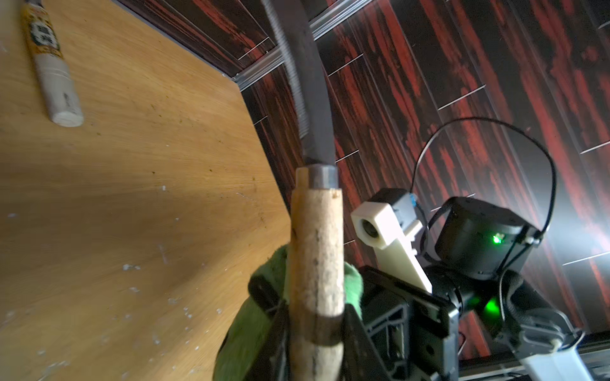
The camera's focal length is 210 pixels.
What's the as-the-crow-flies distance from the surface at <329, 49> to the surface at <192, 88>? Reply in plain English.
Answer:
It's about 16 inches.
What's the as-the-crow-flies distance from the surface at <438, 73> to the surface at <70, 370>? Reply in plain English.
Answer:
It's about 30 inches.
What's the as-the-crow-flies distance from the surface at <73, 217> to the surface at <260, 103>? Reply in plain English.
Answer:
It's about 22 inches.
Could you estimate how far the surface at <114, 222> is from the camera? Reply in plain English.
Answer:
It's roughly 9 inches from the lens.
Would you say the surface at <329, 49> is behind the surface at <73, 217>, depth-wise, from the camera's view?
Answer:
yes
